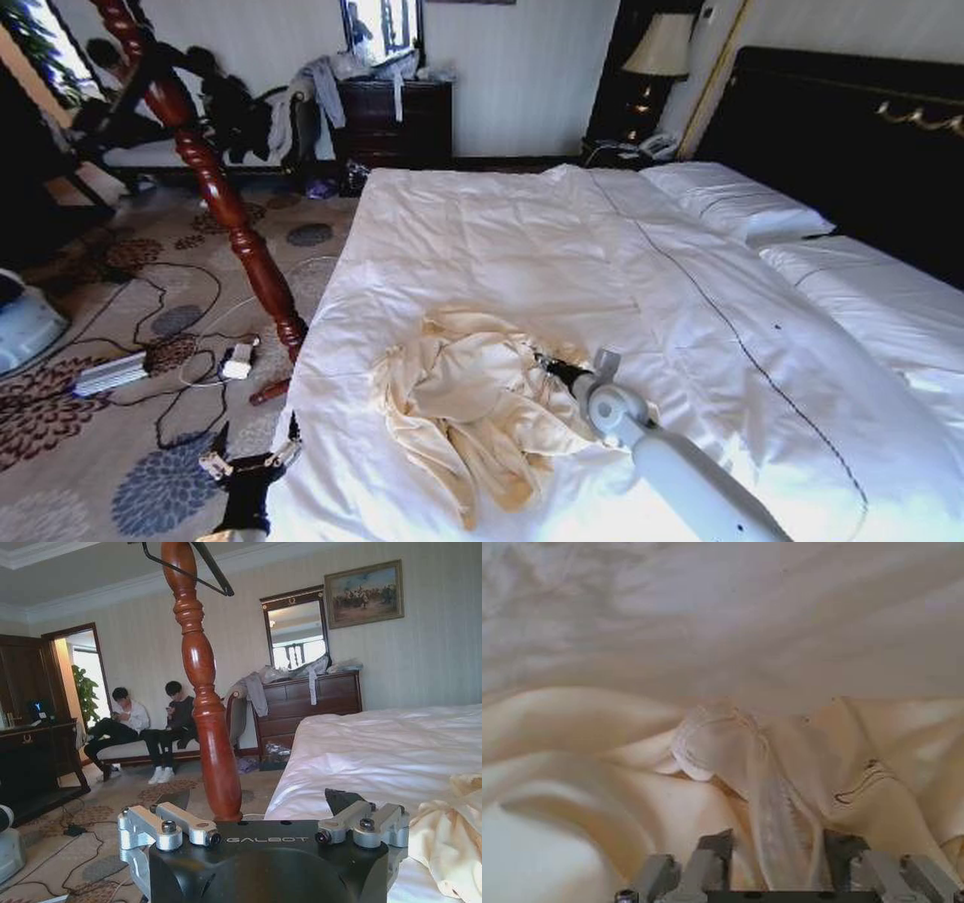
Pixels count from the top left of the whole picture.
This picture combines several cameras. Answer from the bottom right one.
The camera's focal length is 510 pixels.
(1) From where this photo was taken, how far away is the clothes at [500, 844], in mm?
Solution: 236 millimeters.
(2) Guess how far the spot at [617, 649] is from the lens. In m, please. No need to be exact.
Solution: I'd say 0.48 meters.
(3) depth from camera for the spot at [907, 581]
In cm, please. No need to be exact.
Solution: Its depth is about 37 centimeters.
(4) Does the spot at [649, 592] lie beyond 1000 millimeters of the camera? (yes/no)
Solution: No
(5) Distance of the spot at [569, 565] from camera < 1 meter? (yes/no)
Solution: Yes
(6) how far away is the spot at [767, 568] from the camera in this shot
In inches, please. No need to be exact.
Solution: Approximately 19 inches.
